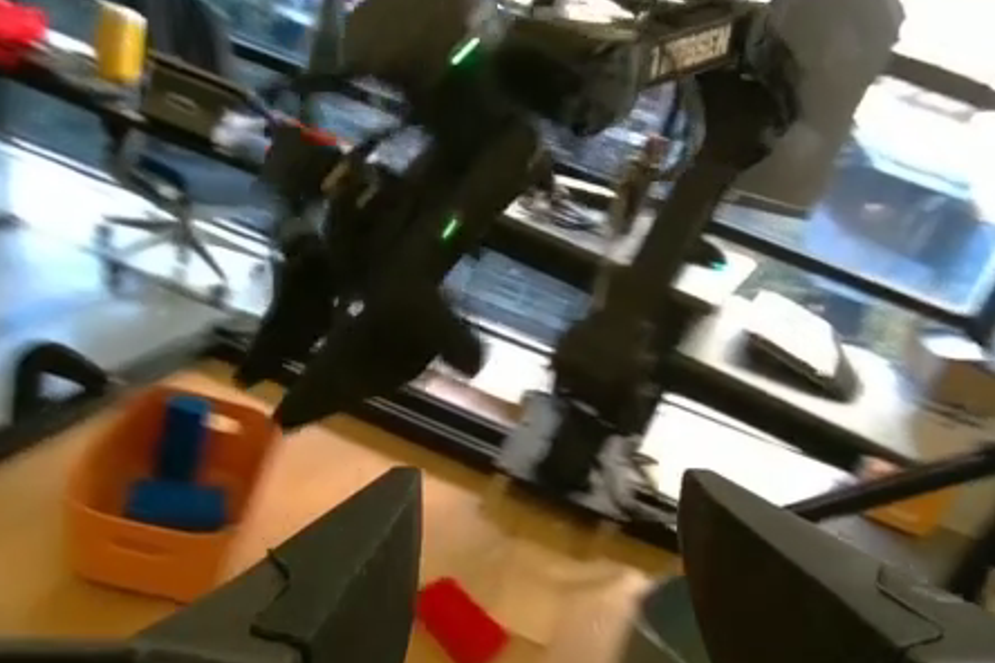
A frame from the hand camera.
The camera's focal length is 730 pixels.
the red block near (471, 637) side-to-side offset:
left 0.021 meters
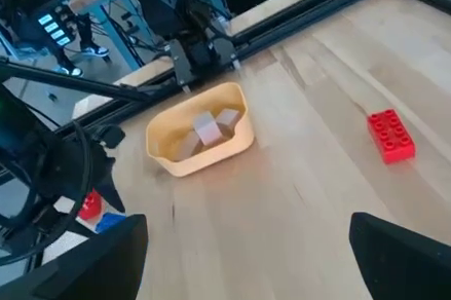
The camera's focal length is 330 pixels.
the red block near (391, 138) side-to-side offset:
right 0.179 meters
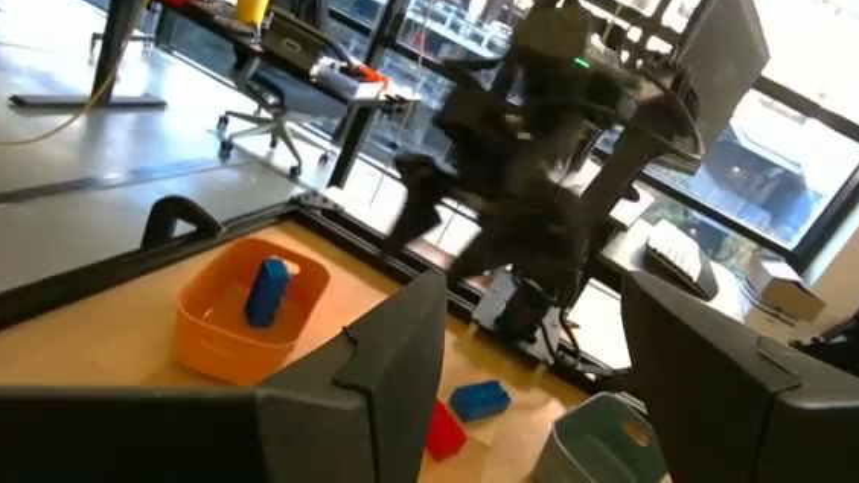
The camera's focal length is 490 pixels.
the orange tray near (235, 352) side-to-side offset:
left 0.218 meters
